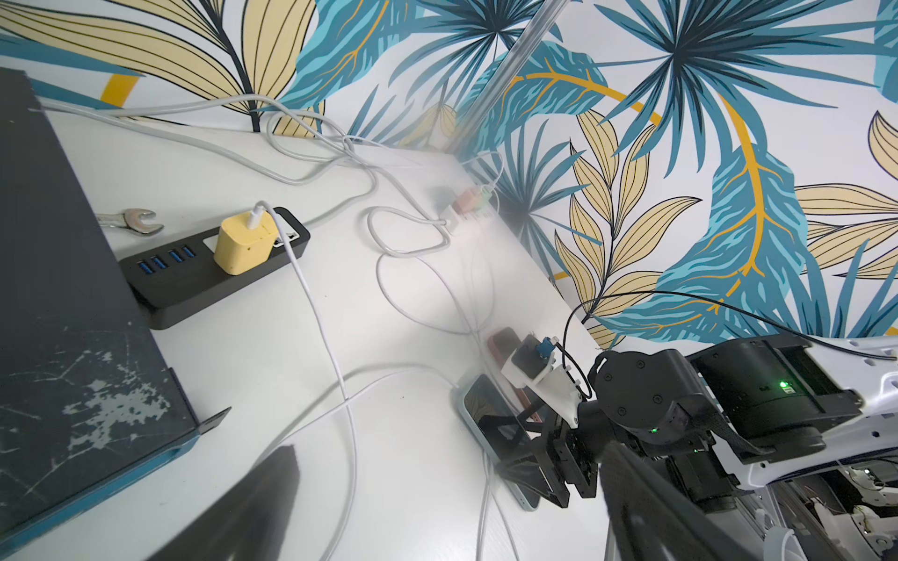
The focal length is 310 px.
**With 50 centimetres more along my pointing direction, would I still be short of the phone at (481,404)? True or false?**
false

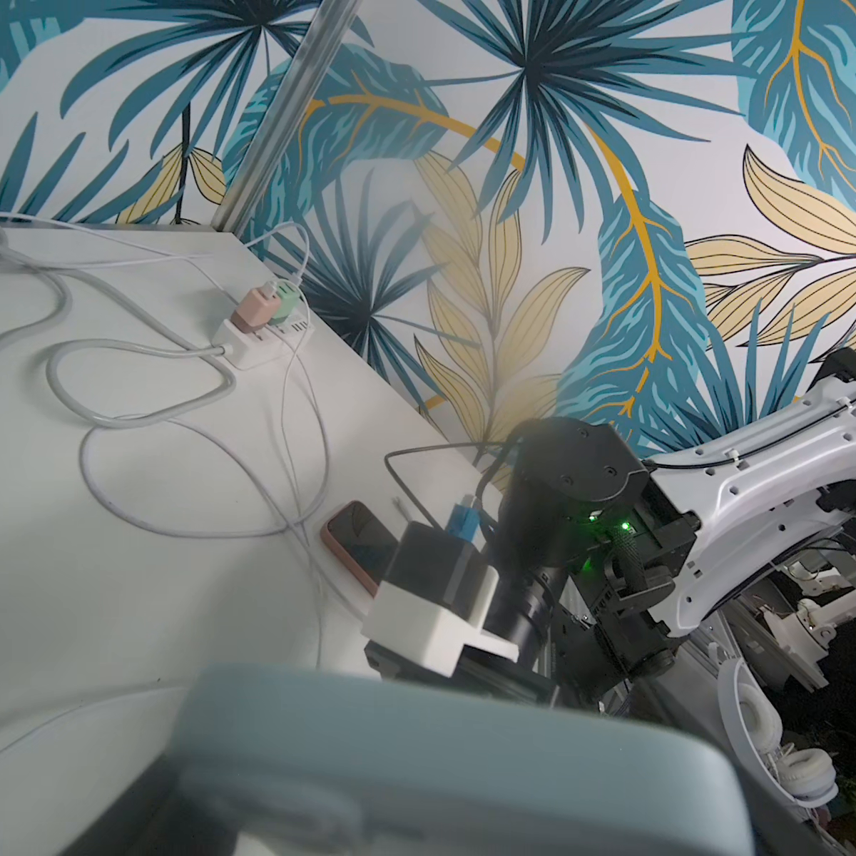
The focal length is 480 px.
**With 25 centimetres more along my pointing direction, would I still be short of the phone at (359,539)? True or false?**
true

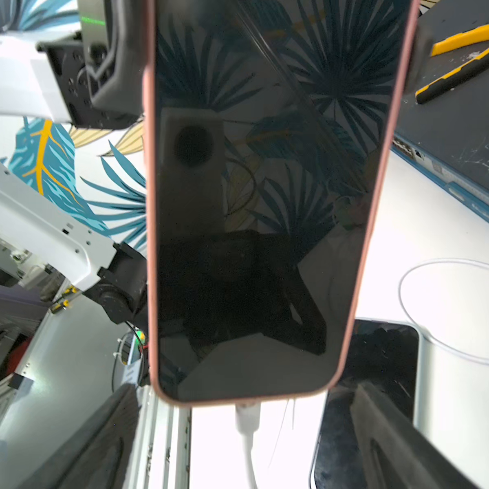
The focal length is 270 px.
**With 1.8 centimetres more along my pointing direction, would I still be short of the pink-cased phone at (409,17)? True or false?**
true

